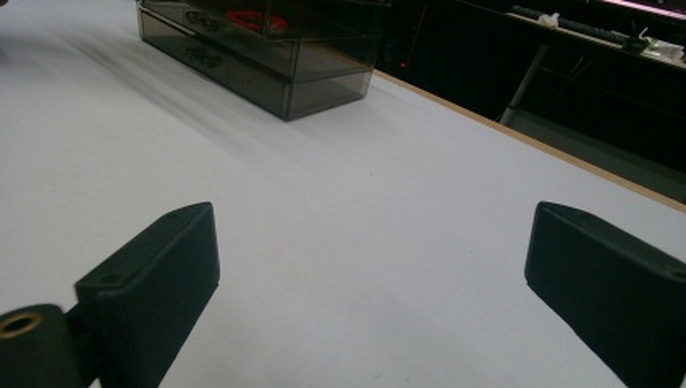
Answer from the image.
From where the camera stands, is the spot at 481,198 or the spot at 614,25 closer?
The nearer to the camera, of the spot at 481,198 and the spot at 614,25, is the spot at 481,198.
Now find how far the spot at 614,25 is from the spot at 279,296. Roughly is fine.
The vector from the spot at 279,296 to the spot at 614,25 has a length of 166 cm.
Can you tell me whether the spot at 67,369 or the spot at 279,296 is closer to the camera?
Comparing the spot at 67,369 and the spot at 279,296, the smaller distance from the camera belongs to the spot at 67,369.
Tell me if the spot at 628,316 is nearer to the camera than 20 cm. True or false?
true
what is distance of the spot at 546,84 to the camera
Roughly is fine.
The spot at 546,84 has a depth from the camera of 154 cm.
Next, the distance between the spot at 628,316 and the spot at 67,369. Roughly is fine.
The actual distance between the spot at 628,316 and the spot at 67,369 is close to 10 cm.
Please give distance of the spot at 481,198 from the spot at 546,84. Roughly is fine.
The actual distance between the spot at 481,198 and the spot at 546,84 is close to 156 cm.
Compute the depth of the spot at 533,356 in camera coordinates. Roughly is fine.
The spot at 533,356 sits 17 cm from the camera.
